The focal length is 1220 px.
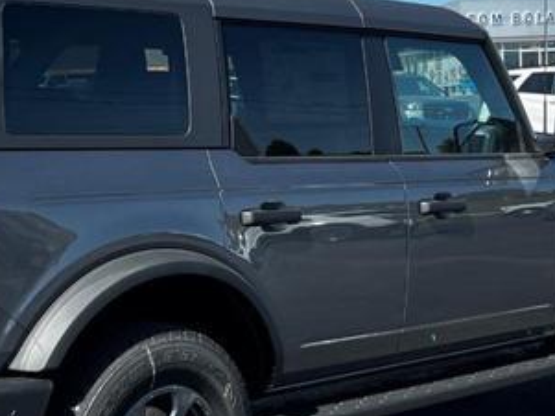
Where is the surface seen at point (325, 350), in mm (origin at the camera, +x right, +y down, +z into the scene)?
(180, 541, 4643)

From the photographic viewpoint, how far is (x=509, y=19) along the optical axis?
66.7 m

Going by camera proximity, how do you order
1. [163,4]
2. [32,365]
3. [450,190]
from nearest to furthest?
[32,365], [163,4], [450,190]

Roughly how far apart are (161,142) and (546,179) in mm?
2168

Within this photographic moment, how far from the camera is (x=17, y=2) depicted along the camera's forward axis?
3.81m

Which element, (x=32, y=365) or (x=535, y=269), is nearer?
(x=32, y=365)

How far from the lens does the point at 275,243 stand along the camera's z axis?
14.3 ft

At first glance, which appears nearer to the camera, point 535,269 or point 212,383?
point 212,383

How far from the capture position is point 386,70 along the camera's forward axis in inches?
199

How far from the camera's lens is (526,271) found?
5483 millimetres

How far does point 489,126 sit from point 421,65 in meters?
0.49

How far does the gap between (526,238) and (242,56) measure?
168 centimetres

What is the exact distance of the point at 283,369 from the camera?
14.7 ft

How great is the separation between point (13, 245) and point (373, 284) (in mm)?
1640

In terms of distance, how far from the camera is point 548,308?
5655 millimetres

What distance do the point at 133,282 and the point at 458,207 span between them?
1.75m

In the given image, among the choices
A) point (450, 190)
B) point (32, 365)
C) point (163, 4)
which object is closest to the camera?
point (32, 365)

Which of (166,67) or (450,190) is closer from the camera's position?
(166,67)

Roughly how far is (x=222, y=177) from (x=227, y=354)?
0.62 metres

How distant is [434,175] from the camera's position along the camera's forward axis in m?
5.06

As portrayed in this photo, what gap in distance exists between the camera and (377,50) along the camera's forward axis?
5057 millimetres

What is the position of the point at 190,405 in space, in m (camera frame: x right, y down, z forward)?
(-0.29, 0.67, 4.11)

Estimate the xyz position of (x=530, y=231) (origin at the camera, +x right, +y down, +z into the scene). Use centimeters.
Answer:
(111, 10, 548)
